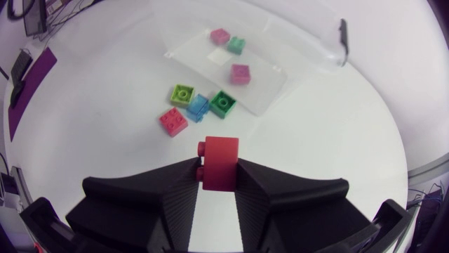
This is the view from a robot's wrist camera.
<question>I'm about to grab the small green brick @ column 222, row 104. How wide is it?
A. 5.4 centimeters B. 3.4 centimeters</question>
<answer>B.</answer>
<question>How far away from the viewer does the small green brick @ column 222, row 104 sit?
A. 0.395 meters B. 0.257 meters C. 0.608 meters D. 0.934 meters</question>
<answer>B.</answer>
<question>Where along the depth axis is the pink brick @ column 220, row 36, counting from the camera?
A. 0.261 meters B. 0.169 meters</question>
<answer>B.</answer>
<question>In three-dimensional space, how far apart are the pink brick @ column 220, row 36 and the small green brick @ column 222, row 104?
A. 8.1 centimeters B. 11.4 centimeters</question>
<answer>B.</answer>
